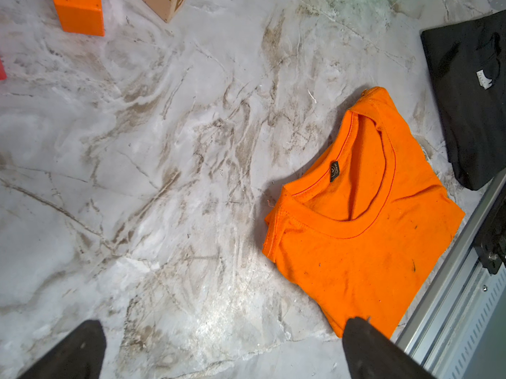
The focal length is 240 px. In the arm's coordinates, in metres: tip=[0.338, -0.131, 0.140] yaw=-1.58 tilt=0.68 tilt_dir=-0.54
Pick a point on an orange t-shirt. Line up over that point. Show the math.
Orange t-shirt: at (360, 223)
Where the gripper would land: (172, 268)
Error right in the picture ≈ 0.219 m
Error up in the picture ≈ 0.033 m
Picture right, in the arm's axes = (cos(yaw), sin(yaw)) = (cos(-1.58), sin(-1.58)) = (-0.009, -1.000)
Picture up, in the arm's axes = (-sin(yaw), cos(yaw)) = (1.000, -0.009)
Move = error right * picture right + error up * picture up = 0.219 * (-0.009, -1.000) + 0.033 * (1.000, -0.009) = (0.031, -0.219) m
Goal = tip + move = (0.338, -0.131) + (0.031, -0.219) = (0.369, -0.350) m
Distance to move = sqrt(0.031^2 + (-0.219)^2) = 0.221 m
Lined up before moving (within 0.02 m)? 0.221 >= 0.02, so no
